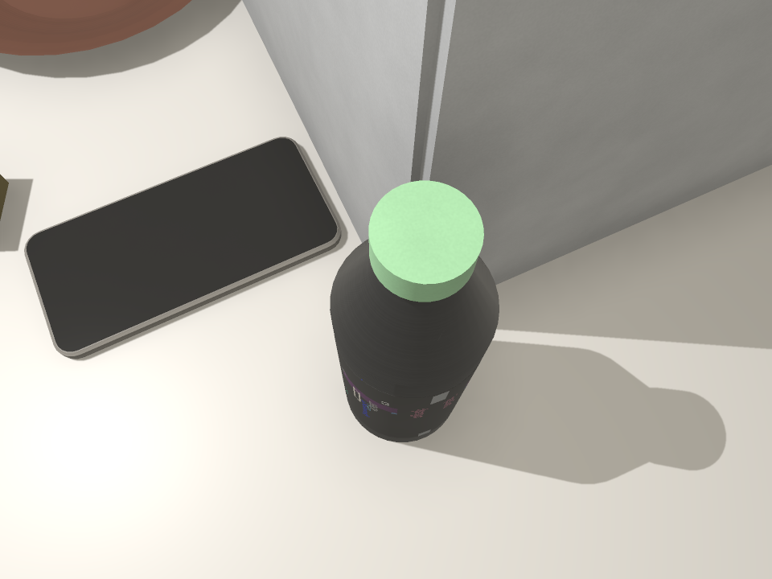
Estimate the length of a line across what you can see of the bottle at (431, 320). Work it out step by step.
Real size ≈ 5.5 cm
Edges: (339, 268), (485, 352)
Size in the image = sqrt((485 - 339)^2 + (352 - 268)^2) = 168 px
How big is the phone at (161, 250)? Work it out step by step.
Real size ≈ 16.0 cm
Edges: (40, 303), (318, 184)
Size in the image = sqrt((318 - 40)^2 + (303 - 184)^2) = 302 px
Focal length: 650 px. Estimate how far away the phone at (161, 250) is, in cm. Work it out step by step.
Depth = focal length * real size / size in the image = 650 * 16.0 / 302 = 34.4 cm
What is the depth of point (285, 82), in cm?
39.4
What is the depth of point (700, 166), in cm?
32.7
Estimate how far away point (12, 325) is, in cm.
34.3
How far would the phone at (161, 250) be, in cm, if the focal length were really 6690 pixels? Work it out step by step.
Depth = focal length * real size / size in the image = 6690 * 16.0 / 302 = 354.4 cm
